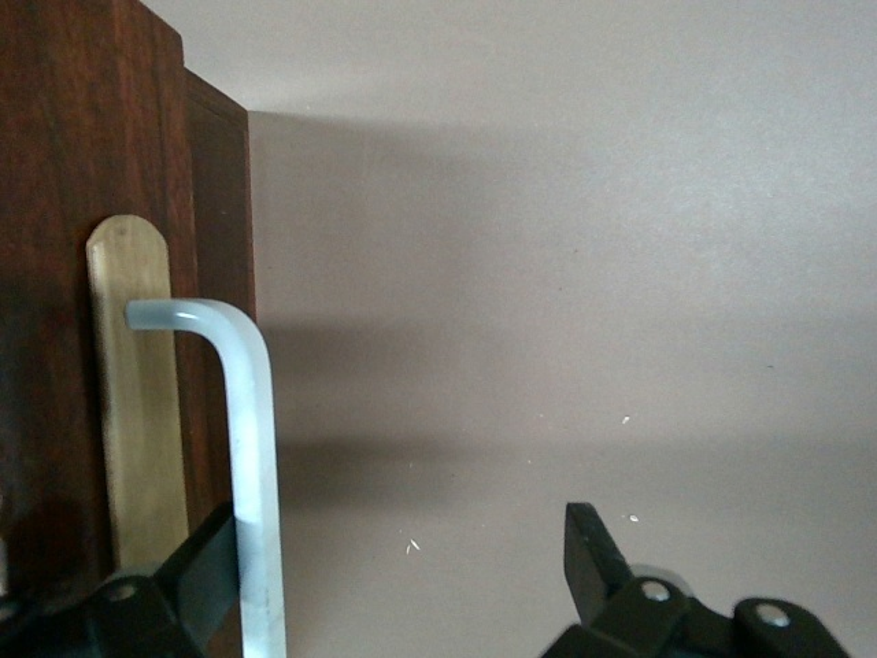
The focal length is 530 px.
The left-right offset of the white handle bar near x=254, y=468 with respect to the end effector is 3.7 centimeters to the left.
